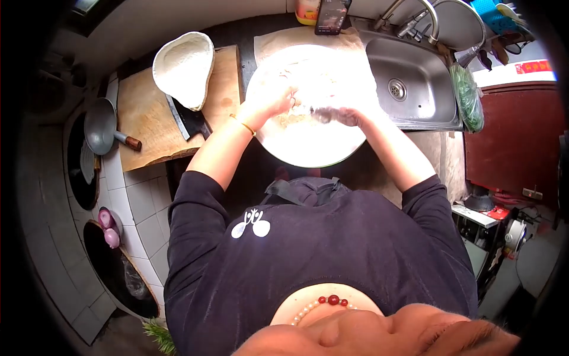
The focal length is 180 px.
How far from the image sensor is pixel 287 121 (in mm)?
466

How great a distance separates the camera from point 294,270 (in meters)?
0.187

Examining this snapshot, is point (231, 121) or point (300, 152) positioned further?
point (300, 152)

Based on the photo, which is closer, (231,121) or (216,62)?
(231,121)

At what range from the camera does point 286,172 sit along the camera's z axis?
4.135 feet

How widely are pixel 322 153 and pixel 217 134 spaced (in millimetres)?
228

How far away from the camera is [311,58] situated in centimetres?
38.7

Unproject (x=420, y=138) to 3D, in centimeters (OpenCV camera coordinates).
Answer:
(118.0, -36.1, 138.0)

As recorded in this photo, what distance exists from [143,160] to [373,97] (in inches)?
28.47

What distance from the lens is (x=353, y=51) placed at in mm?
420

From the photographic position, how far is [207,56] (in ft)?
1.125

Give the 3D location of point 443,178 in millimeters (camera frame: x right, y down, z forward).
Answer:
(1592, 9, 1474)

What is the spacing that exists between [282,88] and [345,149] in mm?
196

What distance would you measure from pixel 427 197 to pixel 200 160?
0.384m

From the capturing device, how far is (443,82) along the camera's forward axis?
54.6 cm

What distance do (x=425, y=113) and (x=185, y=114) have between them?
949 mm

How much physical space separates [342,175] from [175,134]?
3.813 feet

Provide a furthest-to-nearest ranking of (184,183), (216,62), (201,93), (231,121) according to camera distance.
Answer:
(216,62) > (201,93) > (231,121) > (184,183)

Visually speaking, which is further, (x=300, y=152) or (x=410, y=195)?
(x=300, y=152)

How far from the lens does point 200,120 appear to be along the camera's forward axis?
15.83 inches

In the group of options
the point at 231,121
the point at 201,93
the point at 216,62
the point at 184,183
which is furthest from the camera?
the point at 216,62

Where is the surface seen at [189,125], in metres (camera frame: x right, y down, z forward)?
(-0.271, -0.135, 0.404)

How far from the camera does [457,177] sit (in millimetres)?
1453
